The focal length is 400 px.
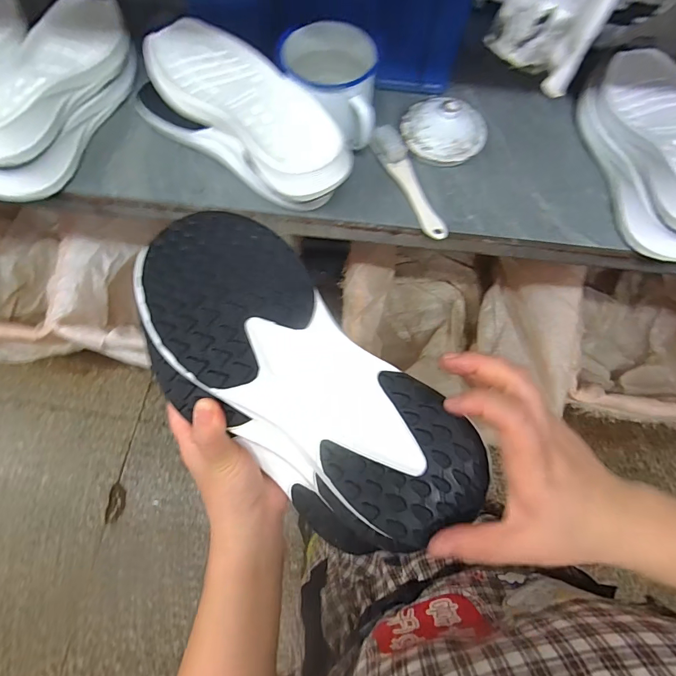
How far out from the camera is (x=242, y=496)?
0.290 meters

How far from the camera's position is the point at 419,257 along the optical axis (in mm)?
1055

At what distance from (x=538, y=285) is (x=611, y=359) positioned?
0.446 meters

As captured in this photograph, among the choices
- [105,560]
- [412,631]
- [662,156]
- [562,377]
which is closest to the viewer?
[412,631]

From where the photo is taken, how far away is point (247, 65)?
0.467 metres

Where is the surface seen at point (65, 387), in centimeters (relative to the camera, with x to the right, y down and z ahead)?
(-92.9, 16.7, 137.0)

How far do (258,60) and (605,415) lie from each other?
3.171 ft

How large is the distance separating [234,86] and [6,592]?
1.522 meters

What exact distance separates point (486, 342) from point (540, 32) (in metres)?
0.777

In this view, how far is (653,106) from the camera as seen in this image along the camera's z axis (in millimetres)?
492

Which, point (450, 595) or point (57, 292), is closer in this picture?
point (450, 595)

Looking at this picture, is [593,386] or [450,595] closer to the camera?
[450,595]

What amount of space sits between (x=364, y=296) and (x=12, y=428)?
4.223 feet

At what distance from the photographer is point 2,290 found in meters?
1.036

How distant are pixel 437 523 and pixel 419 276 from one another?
93.0 cm

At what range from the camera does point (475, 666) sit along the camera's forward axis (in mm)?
185

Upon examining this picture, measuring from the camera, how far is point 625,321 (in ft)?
4.091

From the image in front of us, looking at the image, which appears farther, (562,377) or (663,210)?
(562,377)

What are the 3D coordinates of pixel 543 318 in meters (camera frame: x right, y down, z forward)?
(0.433, -0.042, 0.847)

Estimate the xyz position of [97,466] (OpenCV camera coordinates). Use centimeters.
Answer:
(-76.8, 41.2, 128.8)

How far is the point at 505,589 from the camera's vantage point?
285 mm

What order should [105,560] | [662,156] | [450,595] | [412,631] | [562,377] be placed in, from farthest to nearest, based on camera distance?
[105,560] → [562,377] → [662,156] → [450,595] → [412,631]

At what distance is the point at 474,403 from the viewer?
21.9 cm
